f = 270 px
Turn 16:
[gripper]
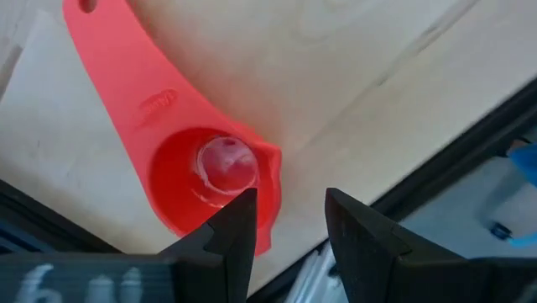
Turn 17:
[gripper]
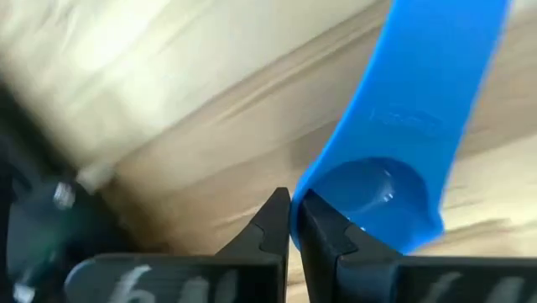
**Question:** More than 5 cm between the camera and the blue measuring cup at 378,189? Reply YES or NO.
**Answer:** YES

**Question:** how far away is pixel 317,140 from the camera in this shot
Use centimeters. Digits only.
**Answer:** 11.5

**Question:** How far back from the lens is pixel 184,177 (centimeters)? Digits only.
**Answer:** 13.8

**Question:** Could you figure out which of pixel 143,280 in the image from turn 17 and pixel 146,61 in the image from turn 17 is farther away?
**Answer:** pixel 146,61 in the image from turn 17

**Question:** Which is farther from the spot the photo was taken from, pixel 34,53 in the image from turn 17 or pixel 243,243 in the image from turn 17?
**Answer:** pixel 34,53 in the image from turn 17

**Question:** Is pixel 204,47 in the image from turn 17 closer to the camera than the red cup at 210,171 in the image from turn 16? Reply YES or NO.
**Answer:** YES

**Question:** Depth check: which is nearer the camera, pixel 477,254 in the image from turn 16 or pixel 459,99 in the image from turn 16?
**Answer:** pixel 459,99 in the image from turn 16

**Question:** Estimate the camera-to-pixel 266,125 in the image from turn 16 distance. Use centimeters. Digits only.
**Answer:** 14.1

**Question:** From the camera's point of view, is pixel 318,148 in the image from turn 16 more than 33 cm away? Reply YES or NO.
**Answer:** NO

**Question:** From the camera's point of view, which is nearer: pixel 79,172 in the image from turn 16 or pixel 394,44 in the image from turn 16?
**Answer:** pixel 394,44 in the image from turn 16

